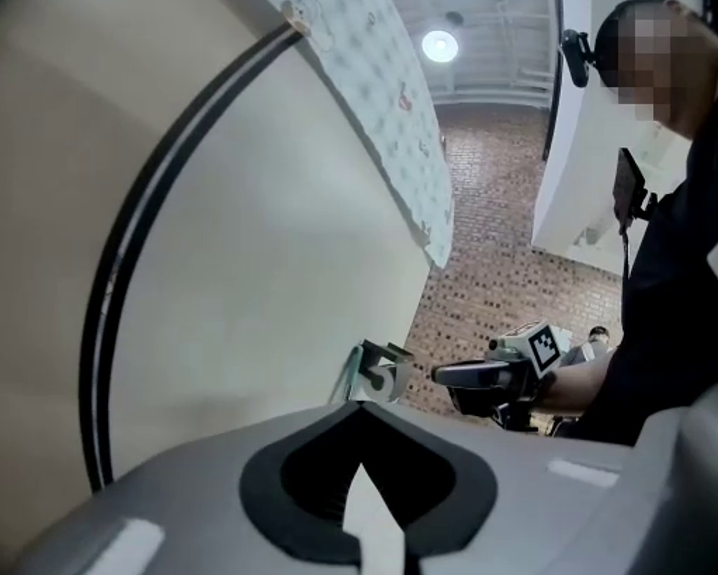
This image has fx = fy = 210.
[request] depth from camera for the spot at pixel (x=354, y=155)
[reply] 34.1 centimetres.
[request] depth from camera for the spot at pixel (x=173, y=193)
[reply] 15.3 centimetres.
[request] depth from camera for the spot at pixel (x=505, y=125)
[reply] 260.1 centimetres.
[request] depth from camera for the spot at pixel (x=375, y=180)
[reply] 41.2 centimetres.
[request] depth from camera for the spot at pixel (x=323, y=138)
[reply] 27.9 centimetres.
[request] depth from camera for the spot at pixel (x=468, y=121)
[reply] 293.1 centimetres.
